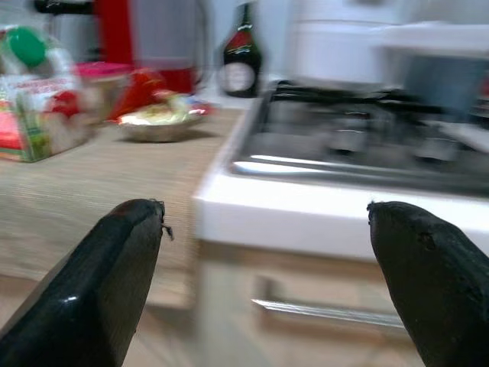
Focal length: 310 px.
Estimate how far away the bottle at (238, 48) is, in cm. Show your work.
Actual size ≈ 6.8 cm
Endpoints: (224, 47), (259, 51)
Size in the image = √((259 - 224)² + (51 - 47)²) = 35 px
Distance from the camera = focal length · actual size / size in the image = 310 · 6.8 / 35 = 60.2 cm
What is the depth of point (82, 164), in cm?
25.4
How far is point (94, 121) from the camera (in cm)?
33.0
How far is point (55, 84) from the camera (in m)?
0.272
